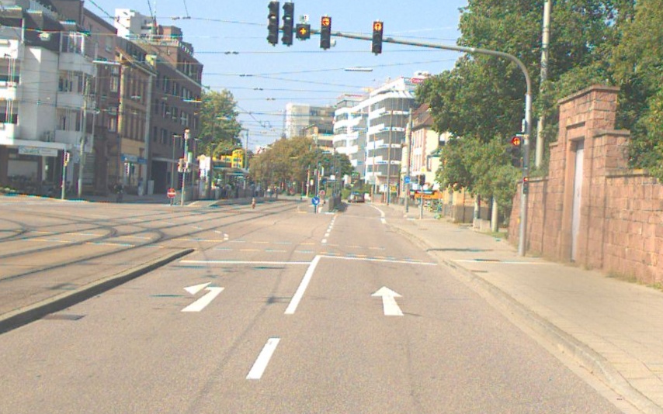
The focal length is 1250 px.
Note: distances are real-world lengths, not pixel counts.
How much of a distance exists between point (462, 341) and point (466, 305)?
477cm

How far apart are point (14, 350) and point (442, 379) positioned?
4.30 meters

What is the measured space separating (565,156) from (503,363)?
793 inches

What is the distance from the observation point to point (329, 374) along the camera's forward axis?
1101 centimetres

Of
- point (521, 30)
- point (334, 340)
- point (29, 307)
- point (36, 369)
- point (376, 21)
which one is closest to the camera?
point (36, 369)

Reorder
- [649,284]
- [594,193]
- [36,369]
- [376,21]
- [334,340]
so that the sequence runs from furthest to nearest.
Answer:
1. [376,21]
2. [594,193]
3. [649,284]
4. [334,340]
5. [36,369]

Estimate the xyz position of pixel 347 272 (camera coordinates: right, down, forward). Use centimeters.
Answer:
(31, 122, 2438)

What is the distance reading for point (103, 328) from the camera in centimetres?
1444

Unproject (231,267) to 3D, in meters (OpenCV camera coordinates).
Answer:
(-1.94, 1.14, 24.85)

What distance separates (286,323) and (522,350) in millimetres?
3571

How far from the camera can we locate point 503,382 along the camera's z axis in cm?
1050

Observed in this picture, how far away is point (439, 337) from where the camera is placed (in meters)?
13.8

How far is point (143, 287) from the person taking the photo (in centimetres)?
2018

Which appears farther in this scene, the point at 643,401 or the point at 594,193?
the point at 594,193

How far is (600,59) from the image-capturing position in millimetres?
42339

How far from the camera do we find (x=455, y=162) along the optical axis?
2822 inches

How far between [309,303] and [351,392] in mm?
7938

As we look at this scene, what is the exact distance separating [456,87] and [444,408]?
37.2m

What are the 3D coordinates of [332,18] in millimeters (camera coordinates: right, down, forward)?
(44, -4799, 33588)

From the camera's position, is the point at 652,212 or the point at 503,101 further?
the point at 503,101

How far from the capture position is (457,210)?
257 feet

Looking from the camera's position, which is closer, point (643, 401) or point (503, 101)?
point (643, 401)

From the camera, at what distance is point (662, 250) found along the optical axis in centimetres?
2095
